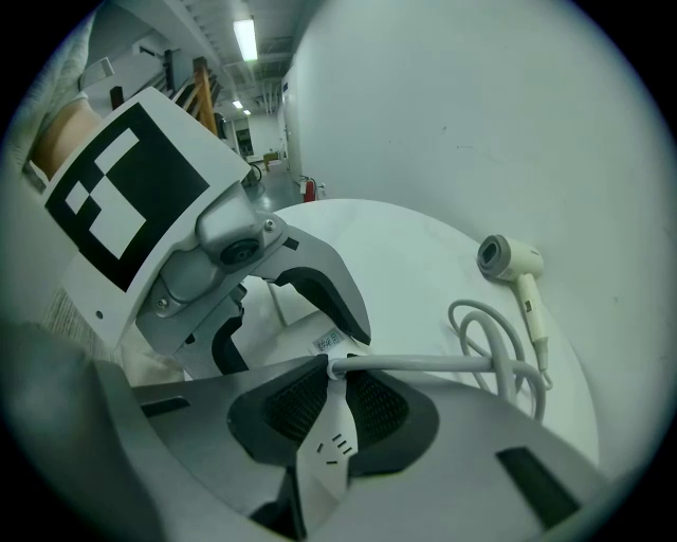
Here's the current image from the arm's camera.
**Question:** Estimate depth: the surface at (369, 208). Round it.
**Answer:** Its depth is about 38 cm.

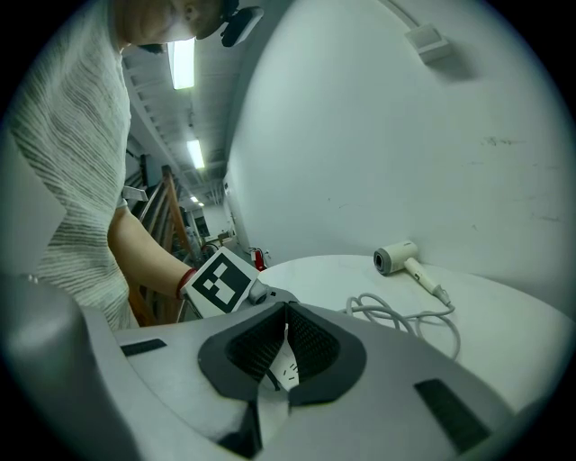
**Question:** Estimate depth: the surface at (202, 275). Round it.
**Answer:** Its depth is about 12 cm.

